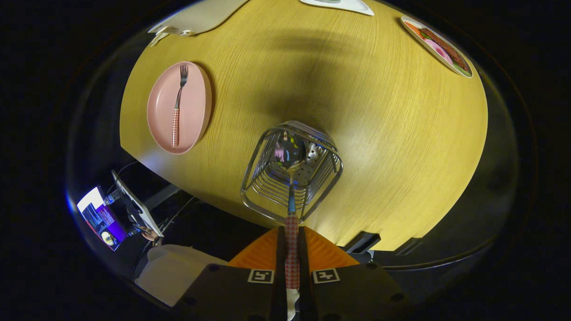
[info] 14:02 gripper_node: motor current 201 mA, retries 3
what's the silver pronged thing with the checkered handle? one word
fork
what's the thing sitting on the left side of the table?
a pink plate with a fork on it
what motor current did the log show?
201 mA
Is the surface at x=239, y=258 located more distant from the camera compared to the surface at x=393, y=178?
no
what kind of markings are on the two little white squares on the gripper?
they have black and white blocky marker patterns, like fiducial tags.
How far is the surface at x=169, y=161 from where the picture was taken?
30.7 cm
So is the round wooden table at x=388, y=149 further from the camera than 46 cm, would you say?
no
